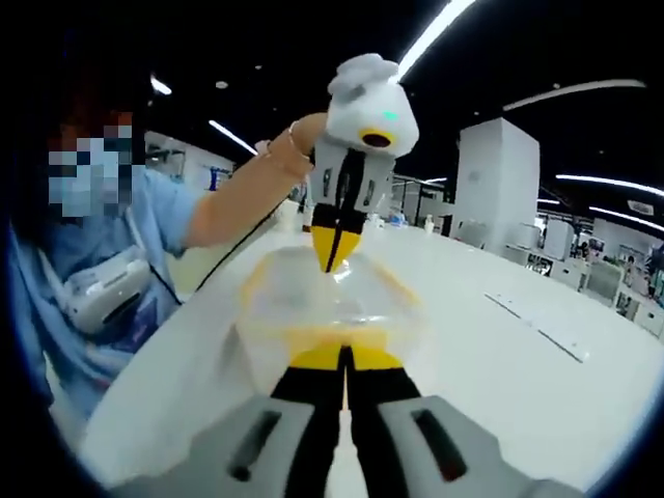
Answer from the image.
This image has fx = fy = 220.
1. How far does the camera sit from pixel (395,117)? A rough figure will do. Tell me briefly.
It's 13 cm away.
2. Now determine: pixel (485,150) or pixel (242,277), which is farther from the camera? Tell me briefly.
Pixel (485,150) lies farther out.
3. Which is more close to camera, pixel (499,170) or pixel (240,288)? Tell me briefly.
Should be pixel (240,288).
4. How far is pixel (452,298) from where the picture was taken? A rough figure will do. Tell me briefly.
It's 38 cm away.
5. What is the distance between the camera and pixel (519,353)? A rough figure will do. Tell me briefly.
Looks like 20 cm.
